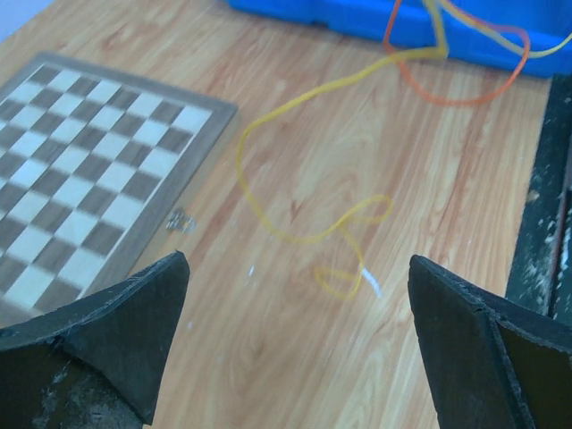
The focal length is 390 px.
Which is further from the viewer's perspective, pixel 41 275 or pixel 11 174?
pixel 11 174

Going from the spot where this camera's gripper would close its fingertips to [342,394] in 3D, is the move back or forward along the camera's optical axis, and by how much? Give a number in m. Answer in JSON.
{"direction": "forward", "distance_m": 0.146}

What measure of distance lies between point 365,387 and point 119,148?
0.33 meters

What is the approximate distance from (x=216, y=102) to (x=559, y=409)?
1.374 ft

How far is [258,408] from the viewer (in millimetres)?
295

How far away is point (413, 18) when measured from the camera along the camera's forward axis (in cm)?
43.8

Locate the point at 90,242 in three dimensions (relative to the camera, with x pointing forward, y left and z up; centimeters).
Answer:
(35.3, 17.6, -2.5)

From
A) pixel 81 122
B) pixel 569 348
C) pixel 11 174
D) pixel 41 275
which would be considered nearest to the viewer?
pixel 569 348

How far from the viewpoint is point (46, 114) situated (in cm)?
44.0

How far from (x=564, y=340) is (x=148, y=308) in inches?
3.93

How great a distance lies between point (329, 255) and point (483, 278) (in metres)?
0.14

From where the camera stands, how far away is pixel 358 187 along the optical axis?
1.281 feet

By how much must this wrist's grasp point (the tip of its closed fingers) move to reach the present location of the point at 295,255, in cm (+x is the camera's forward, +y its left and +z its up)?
(20.9, -0.5, -1.9)

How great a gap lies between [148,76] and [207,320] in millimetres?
331

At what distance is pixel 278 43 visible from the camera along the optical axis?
0.51m

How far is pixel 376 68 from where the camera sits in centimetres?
47.6

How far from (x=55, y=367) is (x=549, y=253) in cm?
39.7

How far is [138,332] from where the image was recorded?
0.10 metres

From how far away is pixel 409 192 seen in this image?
383mm

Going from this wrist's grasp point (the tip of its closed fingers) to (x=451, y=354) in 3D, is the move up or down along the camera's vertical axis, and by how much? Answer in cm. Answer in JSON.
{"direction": "down", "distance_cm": 2.0}

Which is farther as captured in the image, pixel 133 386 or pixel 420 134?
pixel 420 134

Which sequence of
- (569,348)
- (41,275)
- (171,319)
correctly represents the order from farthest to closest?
(41,275) > (171,319) > (569,348)

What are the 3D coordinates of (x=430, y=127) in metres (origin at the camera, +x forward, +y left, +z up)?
(0.423, -0.160, 0.097)

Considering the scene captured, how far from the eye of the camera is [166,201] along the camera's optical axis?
1.212 ft

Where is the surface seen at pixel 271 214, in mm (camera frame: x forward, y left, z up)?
(382, 14, 0)

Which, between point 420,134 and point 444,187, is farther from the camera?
point 420,134

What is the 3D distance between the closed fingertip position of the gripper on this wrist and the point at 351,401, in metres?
0.20
